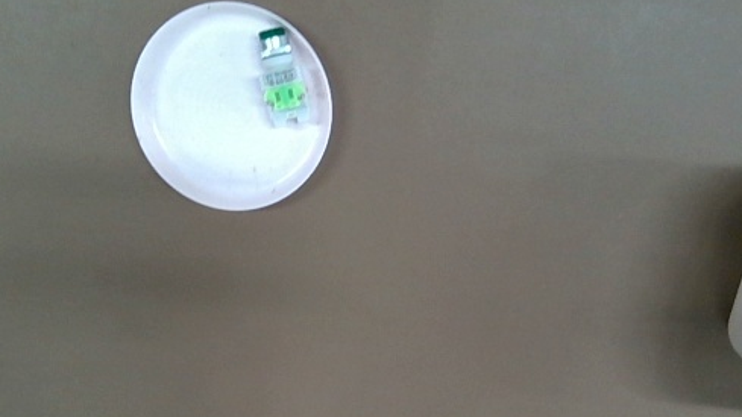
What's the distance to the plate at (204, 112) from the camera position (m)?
0.551 meters
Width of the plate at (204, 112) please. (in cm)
18.4 centimeters
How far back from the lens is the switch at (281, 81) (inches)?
20.2 inches
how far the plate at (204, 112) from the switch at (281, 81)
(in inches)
3.5 inches
